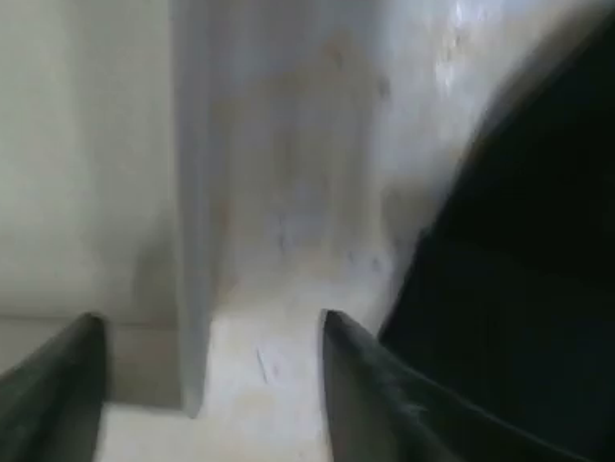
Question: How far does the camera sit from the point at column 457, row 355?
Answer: It's 14.1 centimeters away.

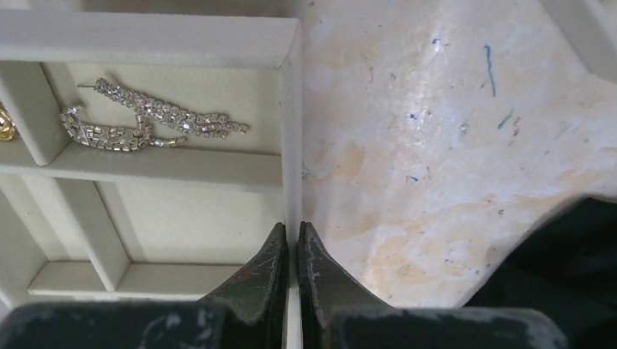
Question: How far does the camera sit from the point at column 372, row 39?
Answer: It's 16.4 centimeters away.

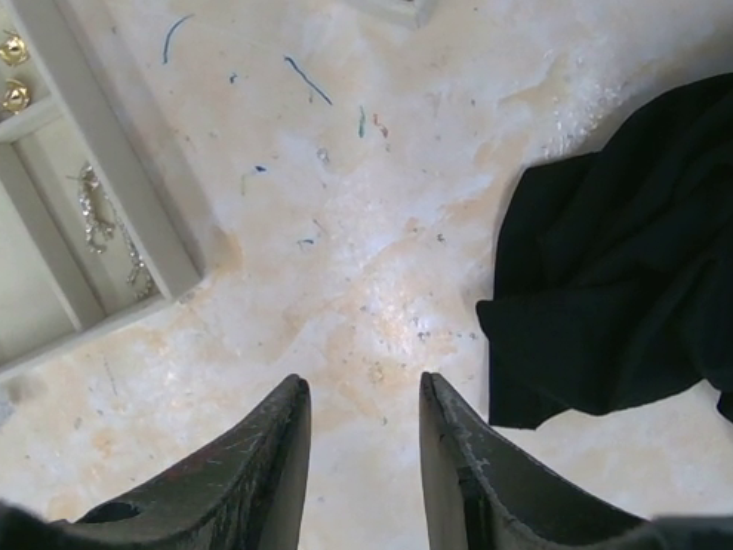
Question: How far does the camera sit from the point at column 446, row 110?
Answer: It's 24.3 centimeters away.

